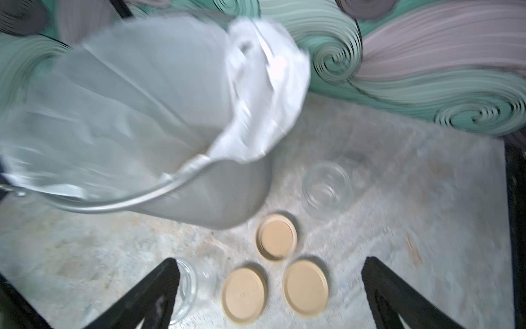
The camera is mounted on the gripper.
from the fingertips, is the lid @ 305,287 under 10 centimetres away No
